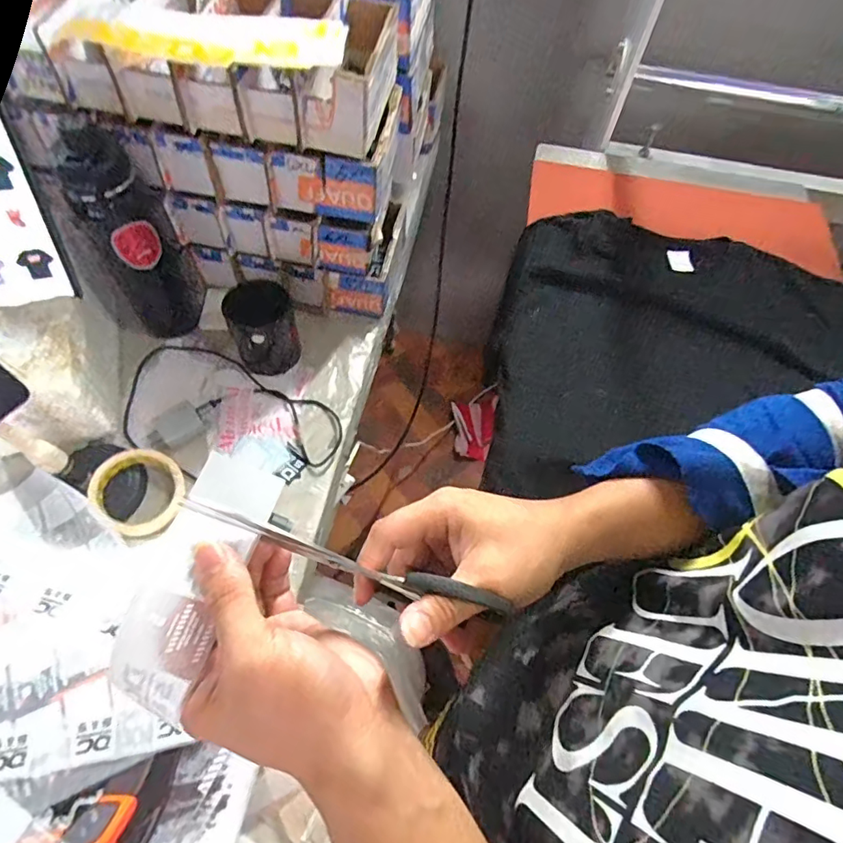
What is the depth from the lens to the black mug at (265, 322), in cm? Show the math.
Edge pixels: (260, 279), (260, 375)
True span parallel to the image plane ≈ 12.2 cm
Span in the image = 375 − 279 = 96 px
Focal length ≈ 520 px
Depth = focal length × true span / span in the image = 520 × 12.2 / 96 = 66.1 cm
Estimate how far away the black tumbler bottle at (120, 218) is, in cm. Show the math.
Edge pixels: (64, 129), (195, 329)
True span parallel to the image plane ≈ 27.8 cm
Span in the image = √((195 − 64)² + (329 − 129)²) = 239 px
Depth = focal length × true span / span in the image = 520 × 27.8 / 239 = 60.5 cm
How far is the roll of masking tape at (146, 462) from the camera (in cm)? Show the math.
Edge pixels: (86, 493), (186, 493)
True span parallel to the image plane ≈ 11.2 cm
Span in the image = 186 − 86 = 100 px
Depth = focal length × true span / span in the image = 520 × 11.2 / 100 = 58.2 cm
